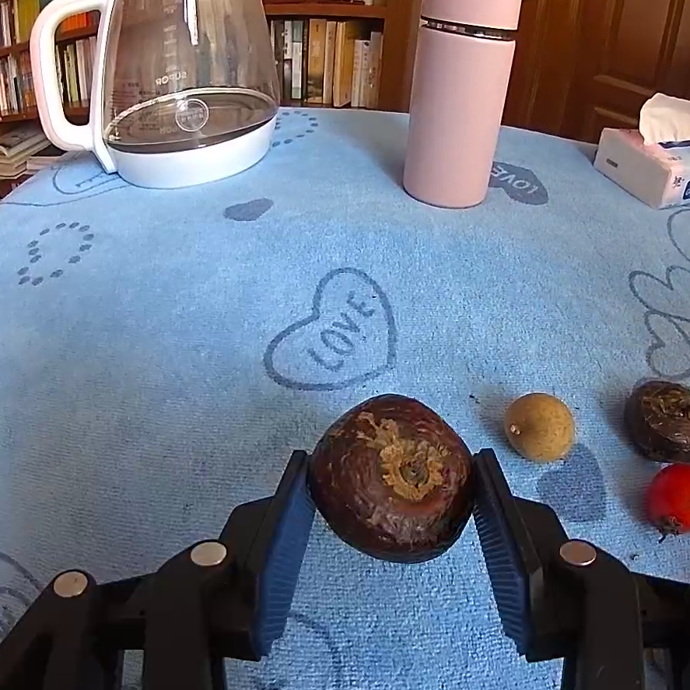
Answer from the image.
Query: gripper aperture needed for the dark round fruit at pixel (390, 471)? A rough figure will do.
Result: Approximately 4 cm.
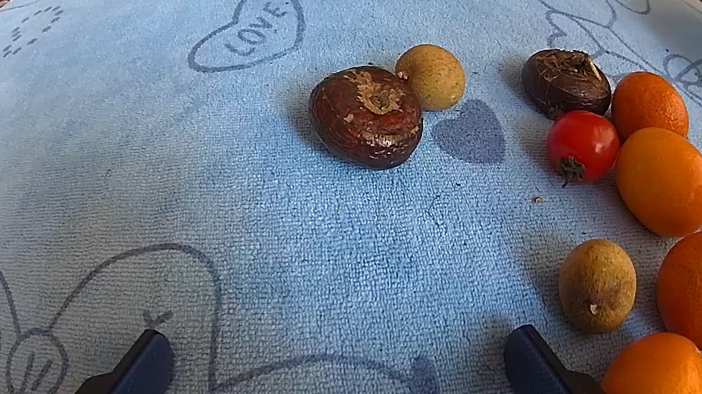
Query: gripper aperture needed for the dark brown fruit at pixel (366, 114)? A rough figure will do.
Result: Approximately 4 cm.
